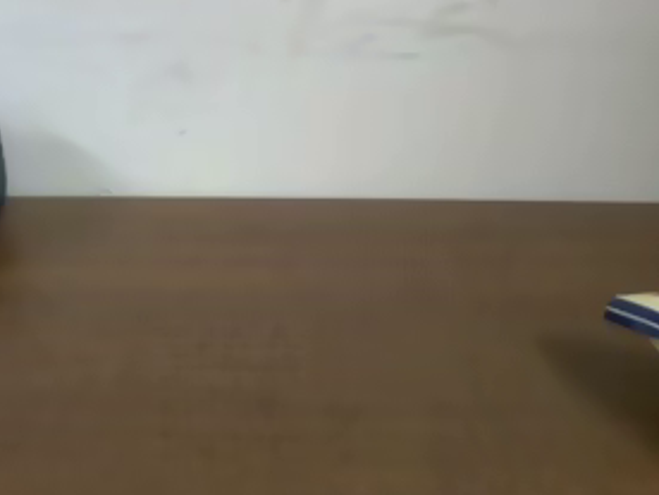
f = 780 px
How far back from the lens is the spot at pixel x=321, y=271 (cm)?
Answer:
52.4 cm
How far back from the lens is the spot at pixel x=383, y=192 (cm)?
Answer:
64.3 cm
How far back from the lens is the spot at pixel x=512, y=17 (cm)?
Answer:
58.2 cm
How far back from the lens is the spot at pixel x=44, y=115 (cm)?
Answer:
60.8 cm
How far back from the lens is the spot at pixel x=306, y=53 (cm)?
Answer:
59.3 cm
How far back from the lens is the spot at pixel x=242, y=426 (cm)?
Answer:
37.6 cm
